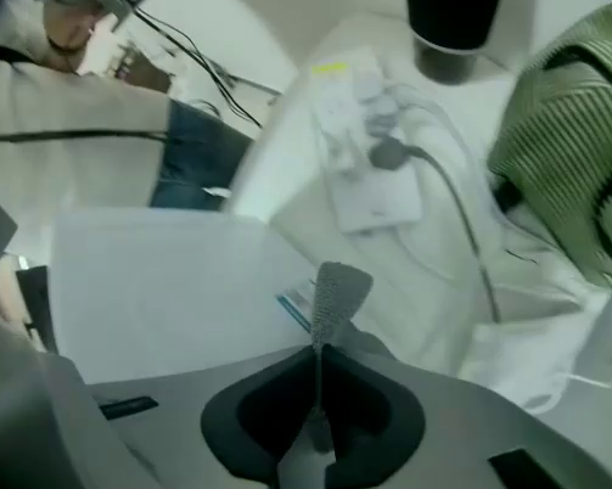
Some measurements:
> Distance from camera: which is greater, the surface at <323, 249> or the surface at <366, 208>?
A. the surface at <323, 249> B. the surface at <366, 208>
A
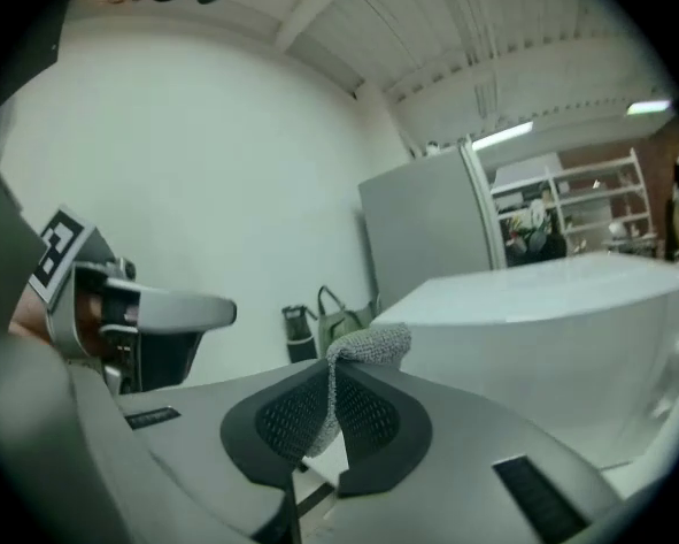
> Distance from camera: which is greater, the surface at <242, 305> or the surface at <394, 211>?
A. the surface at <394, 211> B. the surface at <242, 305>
A
